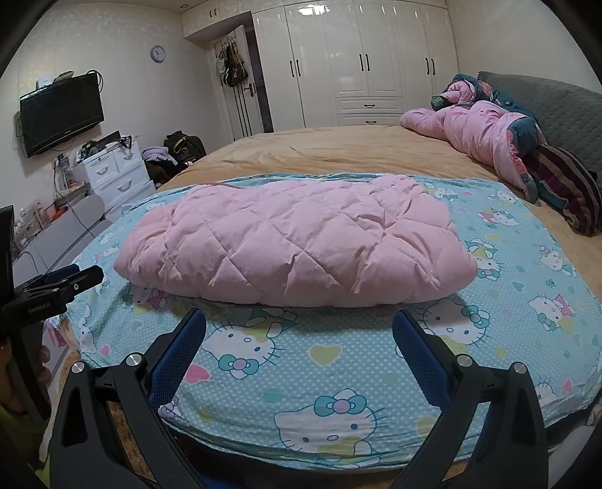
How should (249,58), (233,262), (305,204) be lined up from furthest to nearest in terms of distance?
(249,58)
(305,204)
(233,262)

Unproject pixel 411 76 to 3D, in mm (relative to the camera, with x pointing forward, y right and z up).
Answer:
(1831, 1251, 1926)

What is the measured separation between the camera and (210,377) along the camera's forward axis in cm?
22.4

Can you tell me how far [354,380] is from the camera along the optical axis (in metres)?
0.20

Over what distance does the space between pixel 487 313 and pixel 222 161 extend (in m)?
1.21

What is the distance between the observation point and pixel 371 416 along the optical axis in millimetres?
168

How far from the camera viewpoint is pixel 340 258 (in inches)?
9.48

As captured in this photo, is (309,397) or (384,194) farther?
(384,194)

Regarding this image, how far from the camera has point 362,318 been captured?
264mm

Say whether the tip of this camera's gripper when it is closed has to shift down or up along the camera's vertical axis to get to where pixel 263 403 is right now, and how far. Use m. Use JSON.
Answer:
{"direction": "down", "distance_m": 0.124}

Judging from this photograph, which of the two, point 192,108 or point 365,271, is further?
point 192,108

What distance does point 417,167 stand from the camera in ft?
2.24

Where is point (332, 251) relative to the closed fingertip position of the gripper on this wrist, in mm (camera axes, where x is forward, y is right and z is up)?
(117, 34, 33)

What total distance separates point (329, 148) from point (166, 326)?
98.4cm

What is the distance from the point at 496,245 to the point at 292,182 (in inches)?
16.98

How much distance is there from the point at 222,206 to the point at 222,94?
340.1 cm

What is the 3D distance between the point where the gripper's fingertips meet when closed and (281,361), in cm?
14.0

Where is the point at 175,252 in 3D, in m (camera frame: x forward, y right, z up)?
(0.293, -0.176, -0.007)

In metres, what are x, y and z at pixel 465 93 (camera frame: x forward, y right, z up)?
(0.895, 1.019, 0.945)

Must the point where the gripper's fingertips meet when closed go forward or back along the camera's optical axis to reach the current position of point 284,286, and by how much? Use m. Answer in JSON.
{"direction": "forward", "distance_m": 0.126}

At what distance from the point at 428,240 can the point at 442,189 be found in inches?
15.53

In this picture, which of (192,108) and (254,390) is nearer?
(254,390)

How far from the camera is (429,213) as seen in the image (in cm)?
27.8

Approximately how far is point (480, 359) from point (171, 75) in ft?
10.56

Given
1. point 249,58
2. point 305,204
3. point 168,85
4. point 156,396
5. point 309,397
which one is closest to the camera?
point 156,396

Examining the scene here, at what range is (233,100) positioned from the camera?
273.4 cm

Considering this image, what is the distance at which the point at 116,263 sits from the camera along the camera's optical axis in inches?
12.50
